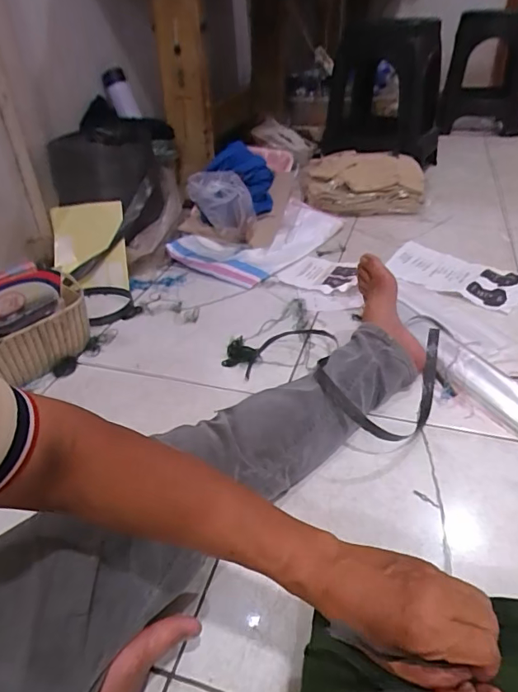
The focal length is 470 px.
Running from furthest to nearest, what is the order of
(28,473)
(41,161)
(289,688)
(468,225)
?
1. (468,225)
2. (41,161)
3. (289,688)
4. (28,473)

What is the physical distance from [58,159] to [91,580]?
0.976 metres

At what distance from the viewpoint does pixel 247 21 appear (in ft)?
6.842

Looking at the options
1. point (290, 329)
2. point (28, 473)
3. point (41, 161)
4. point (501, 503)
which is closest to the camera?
point (28, 473)

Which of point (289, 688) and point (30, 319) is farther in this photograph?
point (30, 319)

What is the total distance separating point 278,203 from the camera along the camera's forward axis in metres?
1.314

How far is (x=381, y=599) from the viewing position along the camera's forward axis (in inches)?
12.62

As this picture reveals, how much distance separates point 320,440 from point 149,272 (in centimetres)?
68.0

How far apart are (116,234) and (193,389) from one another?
488 mm

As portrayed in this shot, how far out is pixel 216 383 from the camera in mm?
805

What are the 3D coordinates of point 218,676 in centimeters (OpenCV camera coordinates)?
(-3.9, 31.7, 45.0)

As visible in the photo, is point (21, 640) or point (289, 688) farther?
point (289, 688)

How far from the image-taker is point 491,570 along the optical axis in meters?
0.517

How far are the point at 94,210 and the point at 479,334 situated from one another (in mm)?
874

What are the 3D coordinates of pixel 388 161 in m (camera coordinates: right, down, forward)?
(0.364, -0.517, 1.317)

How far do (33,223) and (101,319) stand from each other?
0.364 m

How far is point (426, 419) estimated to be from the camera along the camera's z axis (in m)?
0.699

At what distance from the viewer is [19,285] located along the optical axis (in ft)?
2.413

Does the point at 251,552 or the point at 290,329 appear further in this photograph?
the point at 290,329

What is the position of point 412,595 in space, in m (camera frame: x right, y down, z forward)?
(0.103, 0.168, 0.315)

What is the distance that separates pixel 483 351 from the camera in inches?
31.35

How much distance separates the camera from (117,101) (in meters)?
1.320

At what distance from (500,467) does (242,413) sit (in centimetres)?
35.3
